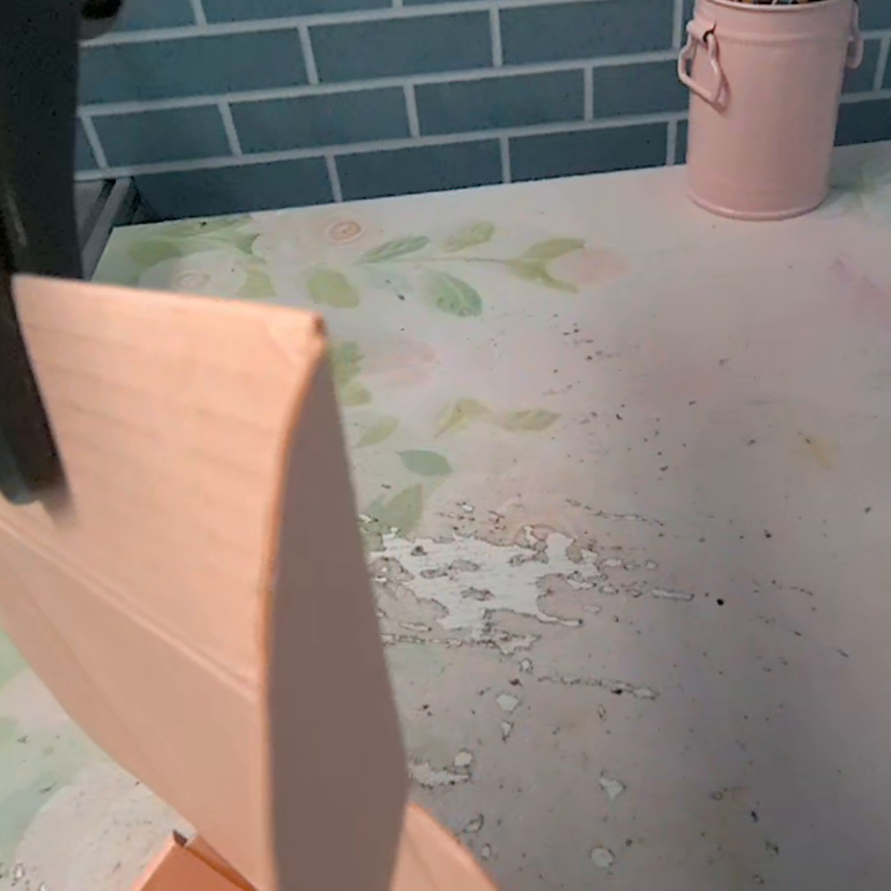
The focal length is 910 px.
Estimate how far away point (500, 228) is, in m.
0.576
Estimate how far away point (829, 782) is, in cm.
30.3
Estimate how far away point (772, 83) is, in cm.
51.8
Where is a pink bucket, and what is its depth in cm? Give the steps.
Location: (764, 58)
Edge pixels: (690, 105), (838, 107)
Apparent size = √((838 − 690)² + (107 − 105)²) = 148 px
Real size ≈ 8.6 cm
Depth = focal length × real size ÷ apparent size = 910 × 8.6 ÷ 148 = 52.9 cm
